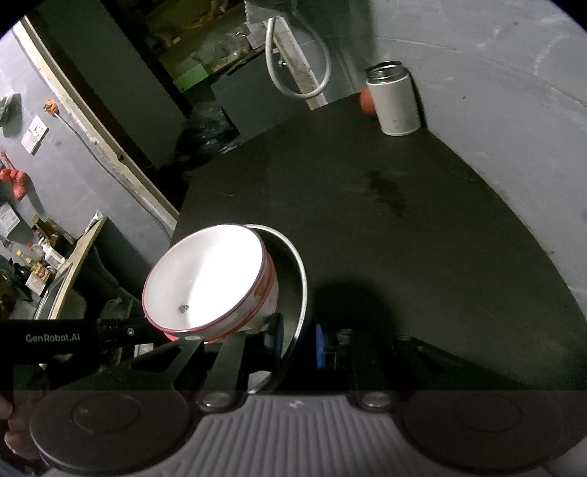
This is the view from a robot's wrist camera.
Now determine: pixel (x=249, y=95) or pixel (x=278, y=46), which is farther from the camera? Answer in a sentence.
Of pixel (x=249, y=95) and pixel (x=278, y=46), the more distant from the viewpoint is pixel (x=249, y=95).
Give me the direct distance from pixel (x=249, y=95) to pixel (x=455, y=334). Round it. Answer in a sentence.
The actual distance between pixel (x=249, y=95) and pixel (x=455, y=334) is close to 123 centimeters.
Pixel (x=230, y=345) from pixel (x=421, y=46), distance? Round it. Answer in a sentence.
The distance of pixel (x=230, y=345) from pixel (x=421, y=46) is about 37 centimeters.
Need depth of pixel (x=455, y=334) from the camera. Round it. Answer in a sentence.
Relative to the camera, pixel (x=455, y=334) sits at a depth of 18 centimeters.
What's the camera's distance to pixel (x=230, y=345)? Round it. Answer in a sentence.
Seen from the camera, pixel (x=230, y=345) lies at a depth of 9 centimeters.
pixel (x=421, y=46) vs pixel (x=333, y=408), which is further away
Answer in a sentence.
Given pixel (x=421, y=46) and pixel (x=333, y=408), the farther one from the lens is pixel (x=421, y=46).
